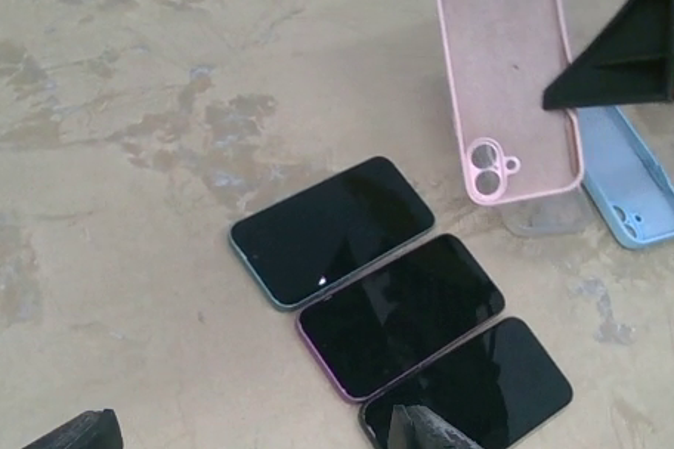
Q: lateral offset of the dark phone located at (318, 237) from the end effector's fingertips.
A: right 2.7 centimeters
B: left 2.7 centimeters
A
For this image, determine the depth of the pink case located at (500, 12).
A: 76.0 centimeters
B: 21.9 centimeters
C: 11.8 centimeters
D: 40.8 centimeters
D
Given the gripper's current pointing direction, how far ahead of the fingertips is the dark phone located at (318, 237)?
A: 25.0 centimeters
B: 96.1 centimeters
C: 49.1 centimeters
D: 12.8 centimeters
A
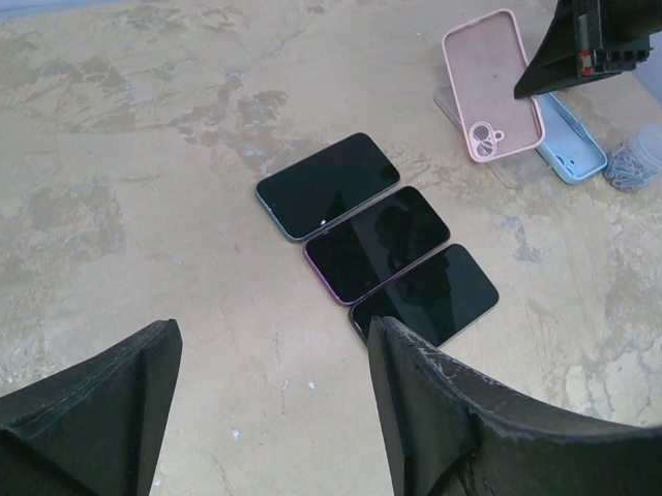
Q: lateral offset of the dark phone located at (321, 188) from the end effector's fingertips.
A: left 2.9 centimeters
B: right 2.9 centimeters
B
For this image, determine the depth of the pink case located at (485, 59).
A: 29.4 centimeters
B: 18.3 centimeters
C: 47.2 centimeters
C
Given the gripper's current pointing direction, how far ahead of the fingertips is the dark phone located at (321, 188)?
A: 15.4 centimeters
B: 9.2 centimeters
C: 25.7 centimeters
C
